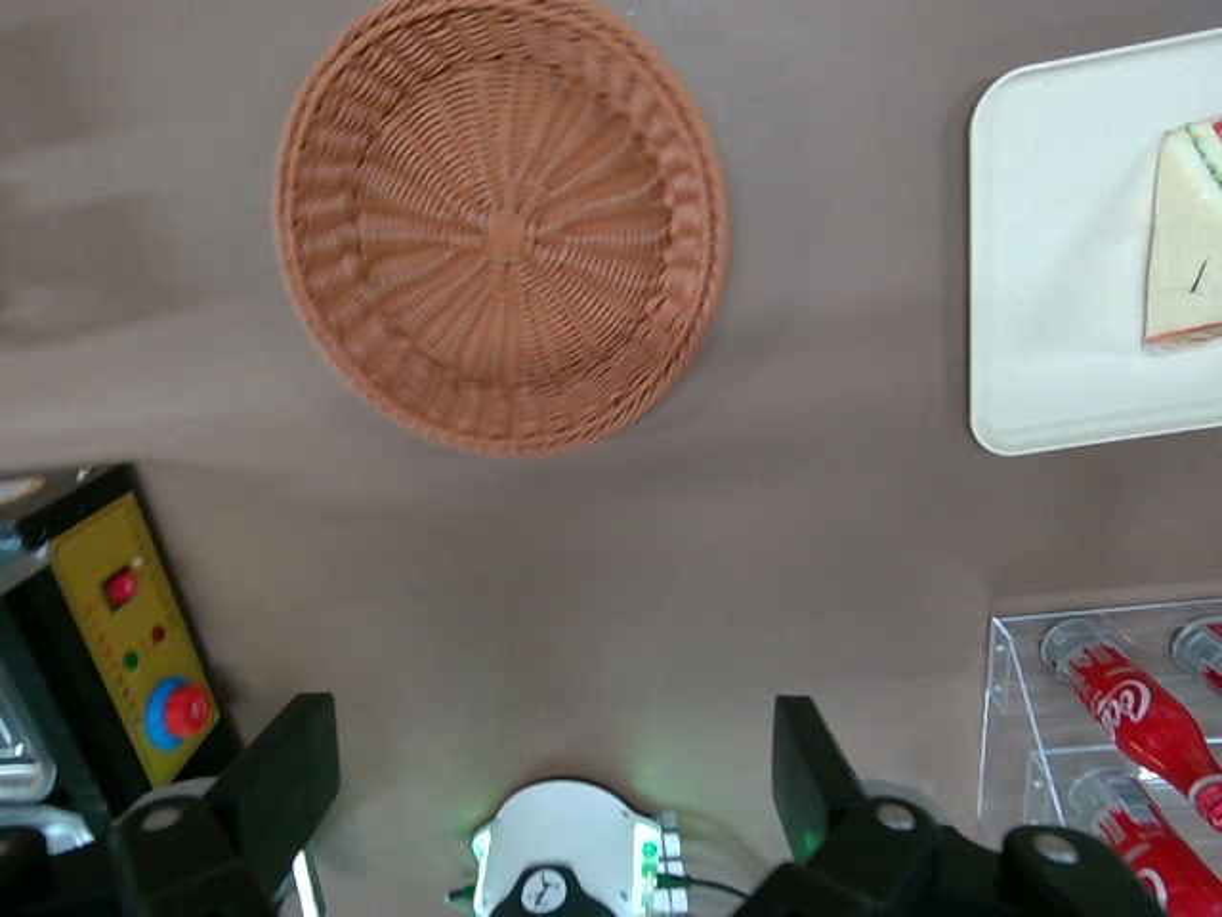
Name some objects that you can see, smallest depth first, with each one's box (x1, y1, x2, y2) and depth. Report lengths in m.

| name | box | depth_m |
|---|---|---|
| cake slice | [1146, 120, 1222, 352] | 0.486 |
| white rectangular plate | [970, 29, 1222, 455] | 0.488 |
| round wicker basket | [275, 0, 727, 455] | 0.509 |
| red soda bottle | [1041, 619, 1222, 831] | 0.518 |
| red soda bottle | [1069, 770, 1222, 917] | 0.533 |
| black and yellow machine | [0, 464, 241, 833] | 0.548 |
| clear acrylic tray | [978, 600, 1222, 871] | 0.613 |

